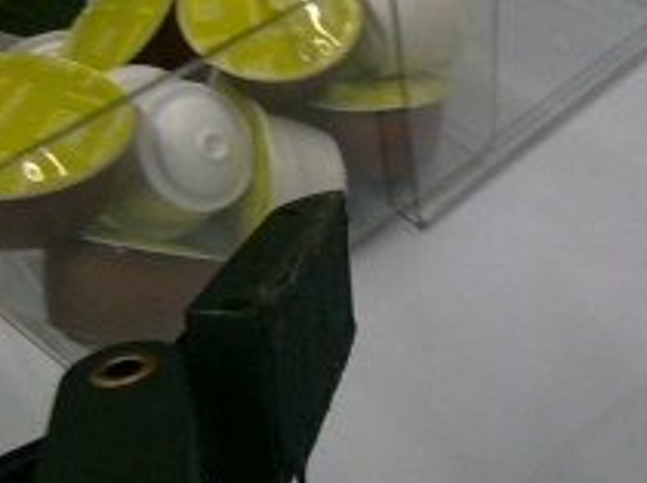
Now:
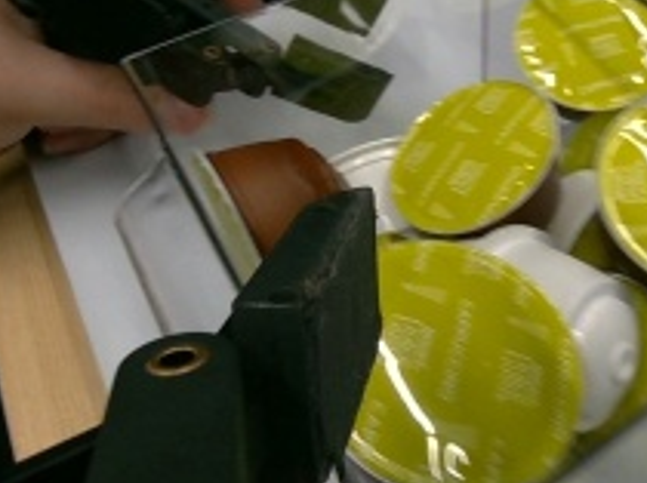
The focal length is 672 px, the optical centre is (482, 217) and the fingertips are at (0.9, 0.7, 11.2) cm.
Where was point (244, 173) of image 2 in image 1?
out of view
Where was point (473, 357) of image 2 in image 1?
[21, 113]
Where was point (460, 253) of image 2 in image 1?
[37, 60]
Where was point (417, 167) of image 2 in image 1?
[73, 47]
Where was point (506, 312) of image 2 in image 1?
[66, 89]
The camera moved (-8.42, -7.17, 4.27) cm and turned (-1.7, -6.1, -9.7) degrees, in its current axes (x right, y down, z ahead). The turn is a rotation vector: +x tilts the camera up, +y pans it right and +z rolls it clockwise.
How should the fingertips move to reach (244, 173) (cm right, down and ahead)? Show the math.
In image 1: out of view, so can't triangulate
Depth by eye ≈ 17.3 cm
Right of the camera = (x − centre x) × depth / focal length = (244 − 482) × 17.3 / 672 = -6.1 cm
Down from the camera = (y − centre y) × depth / focal length = (173 − 217) × 17.3 / 672 = -1.1 cm
Offset = (right, down, depth) − fingertips = (-6.1, -1.1, 17.3) − (0.9, 0.7, 11.2) = (-7.0, -1.8, 6.1) cm
Would closing now pinch that exact spot? no
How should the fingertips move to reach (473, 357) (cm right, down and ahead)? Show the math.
In image 1: (21, 113)
Lens distortion: small
With the camera's turn undone = (21, 113) rotated by (1.7, 6.1, 9.7) degrees = (140, 33)
Parallax in x = 140 − 473 = -333 px
Pixels from centre = 140 − 482 = -342 px
Depth = (focal length × move right − pixels from centre × move ahead) / parallax = (672 × (-8.42) − (-342) × 4.27) / (-333) = (-5658.24 − (-1460.34)) / (-333) = -4197.9 / (-333) = 12.6 cm
Right of the camera = (x − centre x) × depth / focal length = (473 − 482) × 12.6 / 672 = -0.2 cm
Down from the camera = (y − centre y) × depth / focal length = (357 − 217) × 12.6 / 672 = 2.6 cm
Offset = (right, down, depth) − fingertips = (-0.2, 2.6, 12.6) − (0.9, 0.7, 11.2) = (-1.1, 1.9, 1.4) cm
Would closing now pinch that exact spot? no
